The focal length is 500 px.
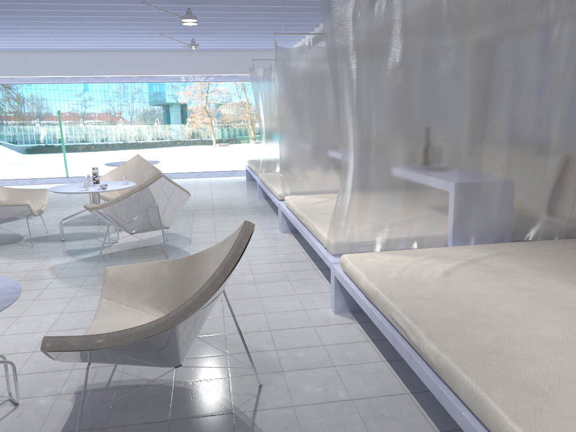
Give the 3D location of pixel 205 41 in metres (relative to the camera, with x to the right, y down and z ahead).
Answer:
(-1.40, -2.96, 8.48)

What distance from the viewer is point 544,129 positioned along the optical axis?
3108mm

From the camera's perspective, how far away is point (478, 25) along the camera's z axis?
9.46 ft

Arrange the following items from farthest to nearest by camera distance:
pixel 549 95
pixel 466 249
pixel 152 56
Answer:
pixel 152 56, pixel 549 95, pixel 466 249

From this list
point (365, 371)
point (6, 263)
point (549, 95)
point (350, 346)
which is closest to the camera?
point (365, 371)

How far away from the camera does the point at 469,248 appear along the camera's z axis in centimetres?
290

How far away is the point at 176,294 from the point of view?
7.85ft

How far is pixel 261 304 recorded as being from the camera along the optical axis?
320 centimetres

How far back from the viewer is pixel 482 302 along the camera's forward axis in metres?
2.08

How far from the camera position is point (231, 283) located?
11.9 feet

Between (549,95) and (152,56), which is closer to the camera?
(549,95)

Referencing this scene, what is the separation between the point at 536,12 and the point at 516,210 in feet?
3.86

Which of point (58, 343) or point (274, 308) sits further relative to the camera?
point (274, 308)

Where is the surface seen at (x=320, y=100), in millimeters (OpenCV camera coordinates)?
(327, -1169, 5044)

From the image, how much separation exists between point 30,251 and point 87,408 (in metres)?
3.03

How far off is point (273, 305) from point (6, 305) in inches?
66.3

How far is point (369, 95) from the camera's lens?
2.89 meters

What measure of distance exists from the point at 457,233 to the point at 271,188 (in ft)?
9.79

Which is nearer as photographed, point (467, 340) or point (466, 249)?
point (467, 340)

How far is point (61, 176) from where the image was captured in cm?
1118

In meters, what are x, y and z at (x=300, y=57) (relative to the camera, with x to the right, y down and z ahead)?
(0.12, -1.56, 4.91)

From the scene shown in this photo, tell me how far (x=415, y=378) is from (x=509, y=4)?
86.3 inches

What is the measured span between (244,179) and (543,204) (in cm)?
702
